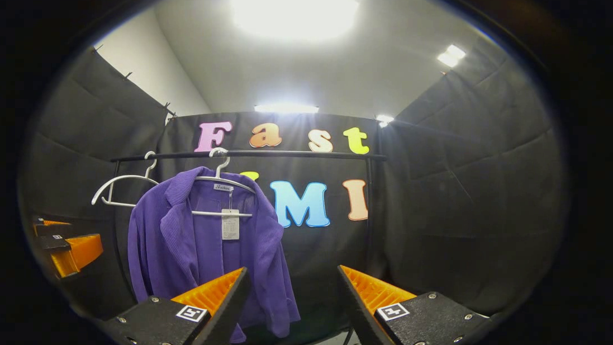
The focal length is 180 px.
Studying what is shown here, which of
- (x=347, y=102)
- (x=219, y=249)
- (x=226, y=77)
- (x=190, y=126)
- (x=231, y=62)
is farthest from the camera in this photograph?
(x=347, y=102)

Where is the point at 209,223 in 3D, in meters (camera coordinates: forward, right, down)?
(0.378, -0.237, 0.139)

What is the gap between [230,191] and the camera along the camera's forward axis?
44.4cm

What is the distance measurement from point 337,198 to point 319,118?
769 mm

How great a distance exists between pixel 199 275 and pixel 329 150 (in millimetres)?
1147

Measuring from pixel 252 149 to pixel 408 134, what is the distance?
1.085 metres

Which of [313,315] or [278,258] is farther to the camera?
[313,315]

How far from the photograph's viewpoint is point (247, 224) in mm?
453

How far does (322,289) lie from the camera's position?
81.5cm

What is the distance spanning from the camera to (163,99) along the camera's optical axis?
5.418 feet

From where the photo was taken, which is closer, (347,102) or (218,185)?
(218,185)

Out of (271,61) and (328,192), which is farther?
(271,61)

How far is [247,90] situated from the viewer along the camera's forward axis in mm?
2618

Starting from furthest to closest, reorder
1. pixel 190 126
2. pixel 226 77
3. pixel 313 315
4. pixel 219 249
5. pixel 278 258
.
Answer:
1. pixel 226 77
2. pixel 190 126
3. pixel 313 315
4. pixel 278 258
5. pixel 219 249

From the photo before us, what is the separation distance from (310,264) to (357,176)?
0.692 metres

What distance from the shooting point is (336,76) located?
231.5cm

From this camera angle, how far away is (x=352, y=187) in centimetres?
111.5

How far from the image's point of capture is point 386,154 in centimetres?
124.4

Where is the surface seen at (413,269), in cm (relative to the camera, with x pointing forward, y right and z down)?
(66.9, 57.0, 54.3)

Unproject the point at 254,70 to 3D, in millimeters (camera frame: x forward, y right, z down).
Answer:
(2167, -718, -1727)

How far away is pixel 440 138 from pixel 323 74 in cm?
211.6

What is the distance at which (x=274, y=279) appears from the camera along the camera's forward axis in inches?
16.21

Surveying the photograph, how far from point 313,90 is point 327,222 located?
2.490 m
